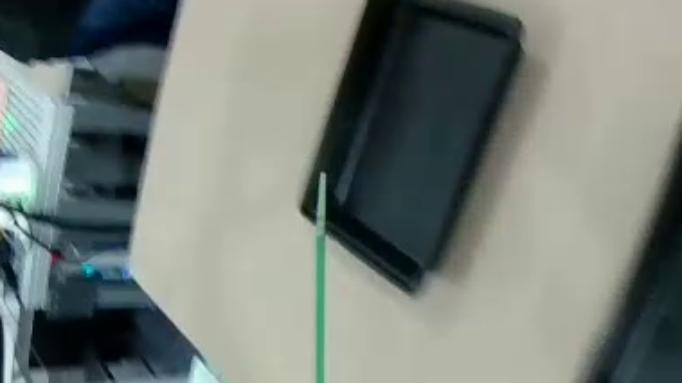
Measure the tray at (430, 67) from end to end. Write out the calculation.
Real size ≈ 19.0 cm
Opposite edges: (366, 262), (453, 2)
Apparent size = √((453 − 366)² + (262 − 2)²) = 274 px
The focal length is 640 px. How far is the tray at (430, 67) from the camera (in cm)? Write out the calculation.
Depth = focal length × real size / apparent size = 640 × 19.0 / 274 = 44.4 cm
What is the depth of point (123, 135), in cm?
232.6
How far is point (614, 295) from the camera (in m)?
0.338
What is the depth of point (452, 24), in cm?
41.5
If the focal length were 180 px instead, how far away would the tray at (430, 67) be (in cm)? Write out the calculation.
Depth = focal length × real size / apparent size = 180 × 19.0 / 274 = 12.5 cm
